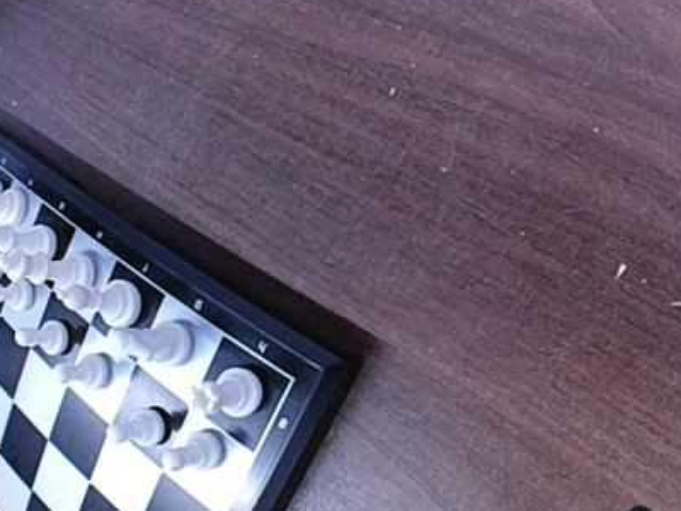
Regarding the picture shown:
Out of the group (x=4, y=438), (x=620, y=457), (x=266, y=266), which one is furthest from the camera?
(x=4, y=438)

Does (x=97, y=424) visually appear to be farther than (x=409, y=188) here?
Yes

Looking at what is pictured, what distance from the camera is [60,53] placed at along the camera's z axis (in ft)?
0.96

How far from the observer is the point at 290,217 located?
8.80 inches

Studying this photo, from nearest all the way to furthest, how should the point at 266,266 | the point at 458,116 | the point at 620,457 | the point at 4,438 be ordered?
the point at 620,457 < the point at 458,116 < the point at 266,266 < the point at 4,438

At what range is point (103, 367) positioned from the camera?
0.743ft

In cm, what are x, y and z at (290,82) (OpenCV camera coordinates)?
(-2.1, -7.1, 23.1)

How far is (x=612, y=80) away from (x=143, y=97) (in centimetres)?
20.7

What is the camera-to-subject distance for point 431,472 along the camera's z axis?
0.628 ft

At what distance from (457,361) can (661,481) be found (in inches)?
3.28

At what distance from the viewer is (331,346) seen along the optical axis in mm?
211

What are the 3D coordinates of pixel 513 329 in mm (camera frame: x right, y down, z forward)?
(58, 25, 188)

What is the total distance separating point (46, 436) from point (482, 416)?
0.641ft

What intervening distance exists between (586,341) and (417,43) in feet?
0.42

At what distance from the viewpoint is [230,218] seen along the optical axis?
23.3 centimetres

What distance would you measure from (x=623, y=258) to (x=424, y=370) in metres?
0.08

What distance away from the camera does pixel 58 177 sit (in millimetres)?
256

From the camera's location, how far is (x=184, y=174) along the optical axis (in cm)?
24.6

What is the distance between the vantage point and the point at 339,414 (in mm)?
207

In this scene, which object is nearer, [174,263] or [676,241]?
[676,241]

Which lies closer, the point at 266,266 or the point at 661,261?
the point at 661,261

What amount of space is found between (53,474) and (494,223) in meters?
0.22

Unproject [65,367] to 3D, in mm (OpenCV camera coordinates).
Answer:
(-110, 45, 211)
